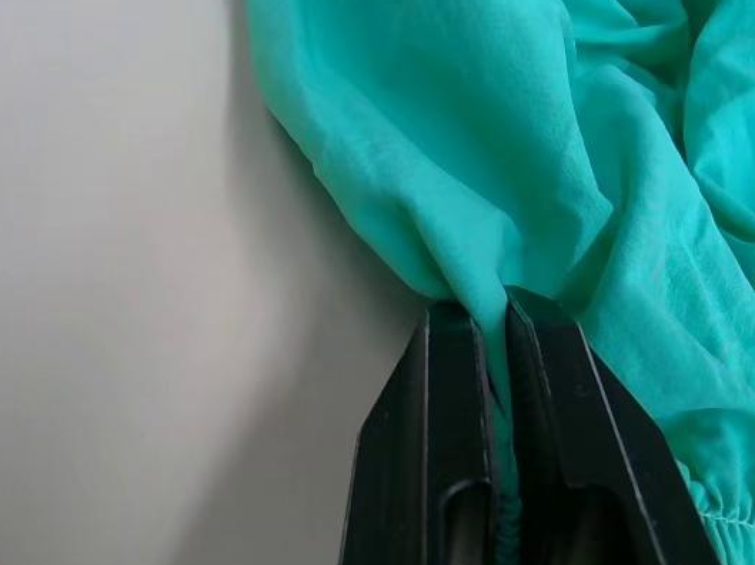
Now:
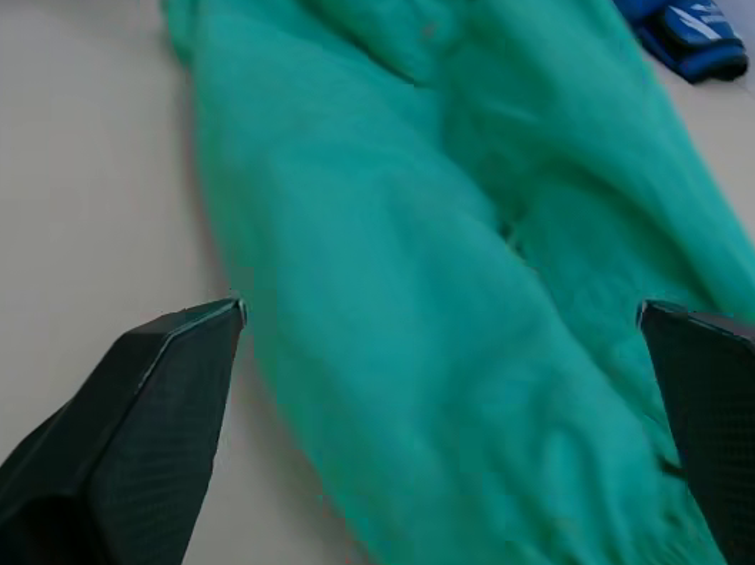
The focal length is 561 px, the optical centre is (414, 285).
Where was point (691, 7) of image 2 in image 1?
out of view
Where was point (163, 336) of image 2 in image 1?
on the gripper
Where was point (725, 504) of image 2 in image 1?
on the gripper
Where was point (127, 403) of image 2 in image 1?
on the gripper
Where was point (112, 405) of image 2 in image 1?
on the gripper
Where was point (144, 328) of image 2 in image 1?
on the gripper
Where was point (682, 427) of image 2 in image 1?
on the gripper
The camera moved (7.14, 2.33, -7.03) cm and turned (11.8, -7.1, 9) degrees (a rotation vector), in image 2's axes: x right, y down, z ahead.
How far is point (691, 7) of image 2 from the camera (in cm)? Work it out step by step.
Same point in image 1: out of view, so can't triangulate
Depth ~ 56.4 cm
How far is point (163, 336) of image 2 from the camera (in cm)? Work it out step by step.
Same point in image 1: it moves with the camera, so can't triangulate
Depth ~ 7.3 cm
